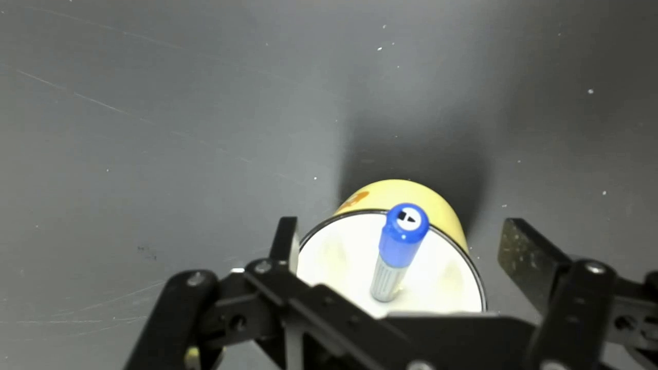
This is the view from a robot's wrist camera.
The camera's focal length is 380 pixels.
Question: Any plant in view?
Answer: no

Question: Camera-to-point (637, 330) range in centimetres?
Answer: 11.3 cm

Question: Point to the marker, then give the depth in centimetres.
Answer: (400, 241), 14.6 cm

Question: Compute the depth of point (264, 28) in camera coordinates. Report lengths in centimetres.
Answer: 24.8 cm

